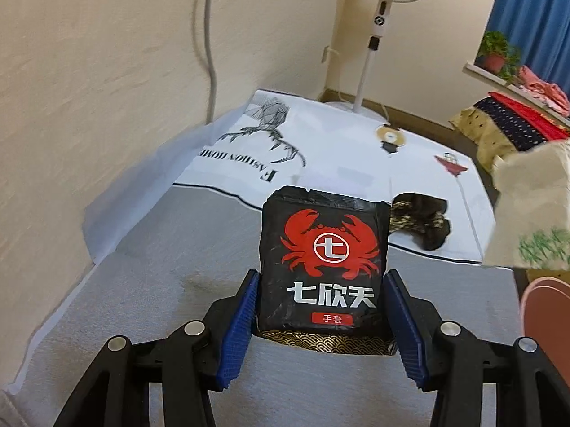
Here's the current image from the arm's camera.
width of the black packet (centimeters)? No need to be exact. Approximately 6 centimeters.
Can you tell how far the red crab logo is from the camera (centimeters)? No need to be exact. The red crab logo sits about 13 centimeters away.
